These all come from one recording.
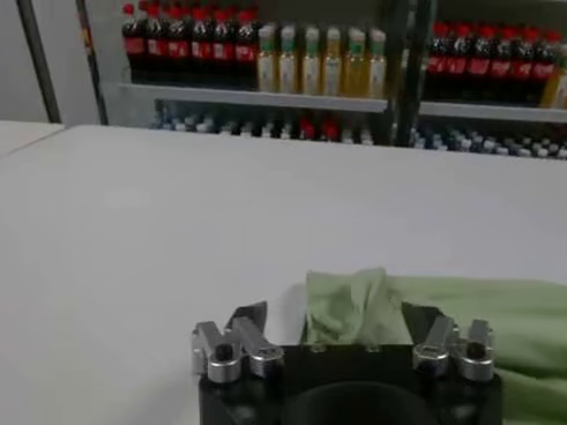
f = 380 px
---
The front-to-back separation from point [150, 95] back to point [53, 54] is 0.62 metres.
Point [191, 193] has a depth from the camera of 0.45 metres.
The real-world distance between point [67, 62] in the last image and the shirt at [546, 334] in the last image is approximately 2.24 metres.
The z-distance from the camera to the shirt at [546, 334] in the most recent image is 0.25 metres.
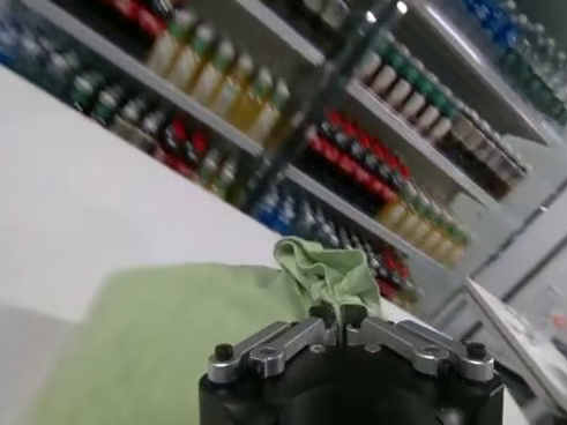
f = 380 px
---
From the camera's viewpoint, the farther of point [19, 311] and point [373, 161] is point [373, 161].
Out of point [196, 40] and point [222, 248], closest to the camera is point [222, 248].
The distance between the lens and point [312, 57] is 1.24 metres.
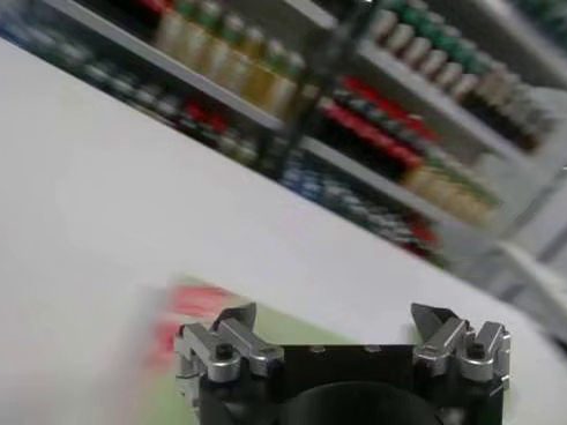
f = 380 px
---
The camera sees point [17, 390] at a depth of 0.21 metres.
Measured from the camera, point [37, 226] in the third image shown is 0.30 metres away.
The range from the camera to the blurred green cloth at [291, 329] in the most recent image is 0.36 metres.
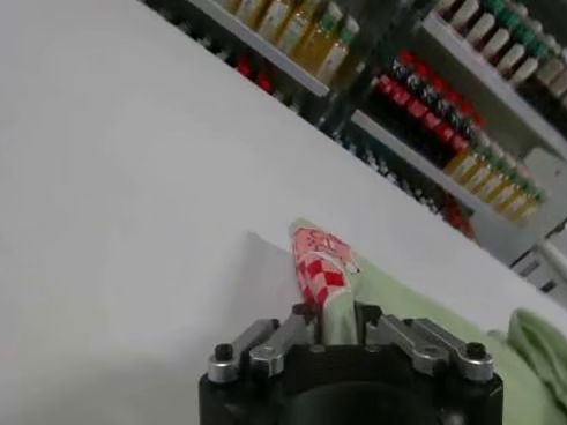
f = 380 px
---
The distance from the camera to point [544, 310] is 0.63 metres.
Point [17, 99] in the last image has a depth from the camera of 0.25 metres.
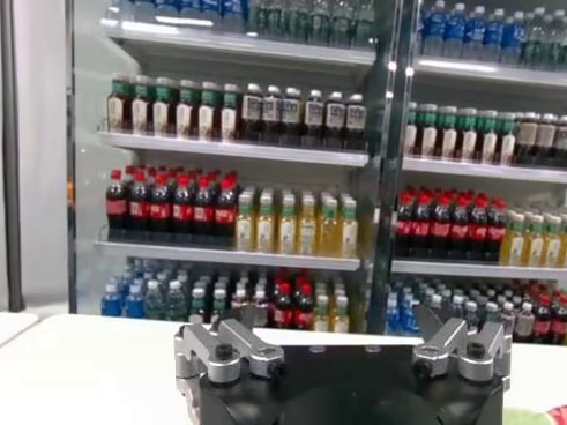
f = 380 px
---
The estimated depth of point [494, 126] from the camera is 1.32 metres.
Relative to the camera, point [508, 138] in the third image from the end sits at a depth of 1.45 metres.
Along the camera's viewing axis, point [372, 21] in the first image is 1.41 metres out.
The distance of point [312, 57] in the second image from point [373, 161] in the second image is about 0.43 metres.
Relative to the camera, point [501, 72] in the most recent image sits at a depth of 1.31 metres.
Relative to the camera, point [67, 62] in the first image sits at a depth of 1.94 metres.
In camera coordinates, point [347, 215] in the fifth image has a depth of 1.33 metres.
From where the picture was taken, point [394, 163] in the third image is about 1.43 metres away.
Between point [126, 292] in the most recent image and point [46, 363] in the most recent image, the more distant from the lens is point [126, 292] in the most recent image.
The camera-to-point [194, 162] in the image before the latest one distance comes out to 0.32 metres.
